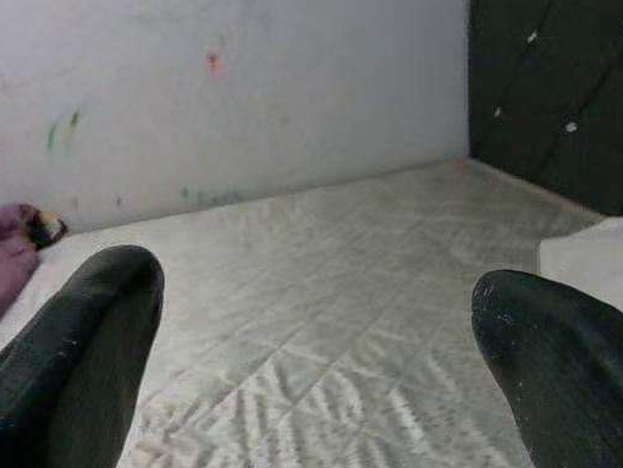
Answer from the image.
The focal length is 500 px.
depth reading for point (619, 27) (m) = 0.919
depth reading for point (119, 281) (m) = 0.081
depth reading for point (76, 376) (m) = 0.063
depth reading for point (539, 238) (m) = 0.988
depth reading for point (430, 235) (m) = 1.068
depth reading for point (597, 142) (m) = 1.010
